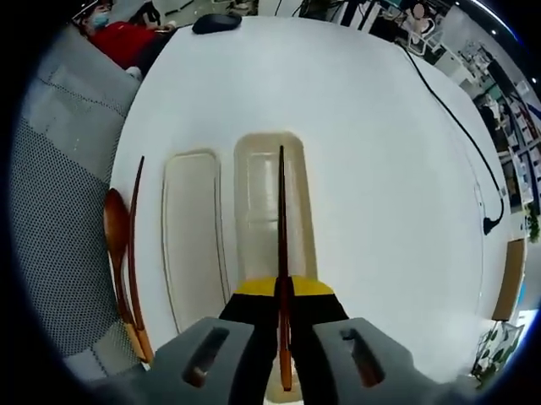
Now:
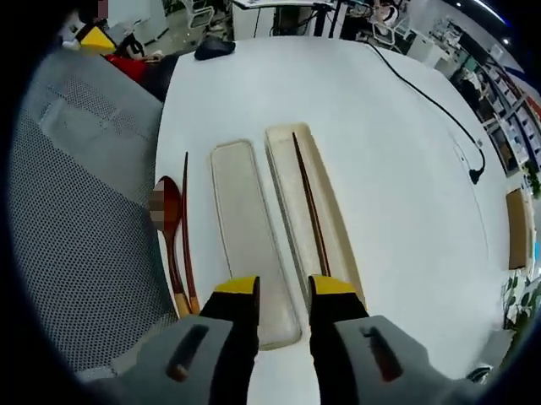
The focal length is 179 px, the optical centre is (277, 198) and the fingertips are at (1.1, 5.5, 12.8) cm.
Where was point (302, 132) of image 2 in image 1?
[290, 148]
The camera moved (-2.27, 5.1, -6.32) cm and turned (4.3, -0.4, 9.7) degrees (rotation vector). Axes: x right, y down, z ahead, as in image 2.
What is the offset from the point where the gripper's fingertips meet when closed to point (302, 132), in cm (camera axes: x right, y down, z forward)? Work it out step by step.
Same point in image 1: (290, 148)
Lens distortion: too large to triangulate
Depth by eye ≈ 20.8 cm
Right of the camera ≈ 3.0 cm
Down from the camera ≈ -8.1 cm
From the fingertips = (right, down, depth) − fingertips = (3.0, -8.1, 20.8) − (1.1, 5.5, 12.8) = (1.9, -13.6, 8.0) cm
If I closed now, would that point be between the fingertips? no
